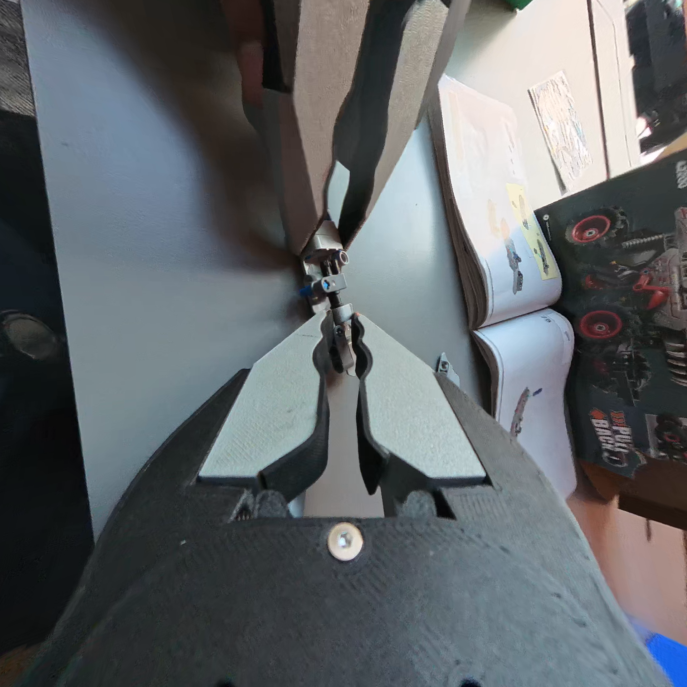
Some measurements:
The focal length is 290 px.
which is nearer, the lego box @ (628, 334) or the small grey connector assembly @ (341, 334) Of the two, the lego box @ (628, 334) and the small grey connector assembly @ (341, 334), the one nearest the camera is the small grey connector assembly.
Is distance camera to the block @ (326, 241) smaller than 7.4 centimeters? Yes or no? no
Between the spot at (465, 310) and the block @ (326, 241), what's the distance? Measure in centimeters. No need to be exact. The spot at (465, 310) and the block @ (326, 241) are 13 centimeters apart.
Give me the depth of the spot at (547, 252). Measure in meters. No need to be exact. The depth of the spot at (547, 252) is 0.27 meters.
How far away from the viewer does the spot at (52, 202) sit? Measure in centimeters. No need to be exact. Looking through the camera, the spot at (52, 202) is about 10 centimeters away.
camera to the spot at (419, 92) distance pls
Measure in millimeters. The spot at (419, 92) appears at a camera distance of 125 millimeters.
